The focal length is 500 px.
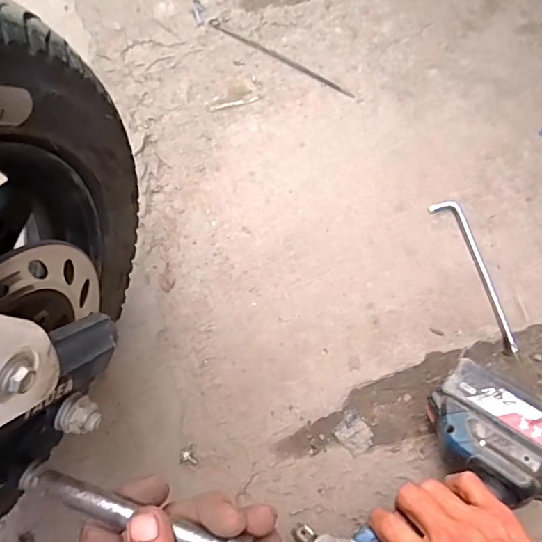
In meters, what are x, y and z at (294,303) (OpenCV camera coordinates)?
(0.025, 0.034, 0.525)

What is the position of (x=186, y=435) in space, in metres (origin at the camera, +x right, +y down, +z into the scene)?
(-0.085, 0.165, 0.492)

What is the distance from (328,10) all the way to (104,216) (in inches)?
16.20

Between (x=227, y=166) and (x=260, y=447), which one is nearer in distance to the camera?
(x=260, y=447)

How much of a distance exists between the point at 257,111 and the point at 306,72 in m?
0.079

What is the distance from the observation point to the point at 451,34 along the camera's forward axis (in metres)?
0.600

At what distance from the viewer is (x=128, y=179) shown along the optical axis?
0.394m

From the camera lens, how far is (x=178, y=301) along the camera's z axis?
20.84 inches

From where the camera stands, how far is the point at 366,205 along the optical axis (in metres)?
0.545

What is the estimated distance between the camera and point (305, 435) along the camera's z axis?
0.493 meters

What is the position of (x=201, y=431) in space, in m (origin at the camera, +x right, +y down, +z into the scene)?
(-0.070, 0.161, 0.494)

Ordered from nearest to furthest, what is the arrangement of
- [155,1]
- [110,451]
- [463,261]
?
1. [110,451]
2. [463,261]
3. [155,1]

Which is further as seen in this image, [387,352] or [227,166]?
[227,166]

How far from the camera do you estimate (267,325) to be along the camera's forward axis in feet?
1.707

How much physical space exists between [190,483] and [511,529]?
0.283 meters

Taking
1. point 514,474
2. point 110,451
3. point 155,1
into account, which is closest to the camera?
point 514,474

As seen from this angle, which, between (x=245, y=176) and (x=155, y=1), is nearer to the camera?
(x=245, y=176)

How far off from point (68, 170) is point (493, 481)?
40.1 centimetres

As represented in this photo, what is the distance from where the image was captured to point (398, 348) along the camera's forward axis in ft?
1.671

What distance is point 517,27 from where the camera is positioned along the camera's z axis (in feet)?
1.972

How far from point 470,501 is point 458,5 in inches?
21.84

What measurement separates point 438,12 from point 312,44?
0.520 feet

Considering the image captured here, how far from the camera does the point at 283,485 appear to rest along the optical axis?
19.02 inches
